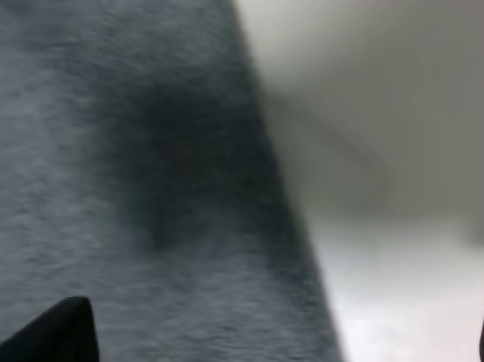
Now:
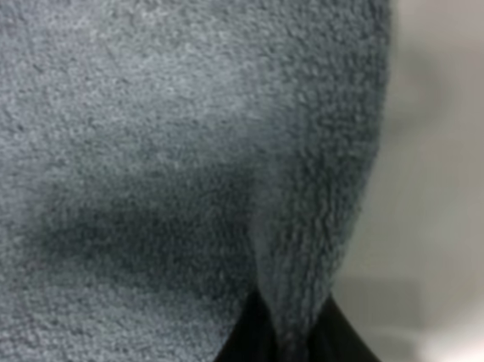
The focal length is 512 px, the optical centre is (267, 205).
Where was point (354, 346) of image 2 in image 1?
on the gripper
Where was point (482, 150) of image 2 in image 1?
[414, 147]
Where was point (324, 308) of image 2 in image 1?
on the gripper
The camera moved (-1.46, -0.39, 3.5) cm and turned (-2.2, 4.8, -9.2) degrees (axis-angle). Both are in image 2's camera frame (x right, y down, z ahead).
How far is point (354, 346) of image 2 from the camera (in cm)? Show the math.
In image 1: it moves with the camera, so can't triangulate
Depth ≈ 9.6 cm
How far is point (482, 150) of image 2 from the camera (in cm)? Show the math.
In image 1: (414, 147)
Lens distortion: small
Without the rotation = (414, 147) rotated by (2.2, -4.8, 9.2) degrees = (378, 149)
Parallax in x = 378 - 482 = -104 px
Pixels from centre = 378 - 267 = 111 px
Depth = (focal length * move right - pixels from centre * move ahead) / parallax = (512 * (-1.46) - 111 * 3.5) / (-104) = (-747.52 - 388.5) / (-104) = -1136.02 / (-104) = 10.9 cm
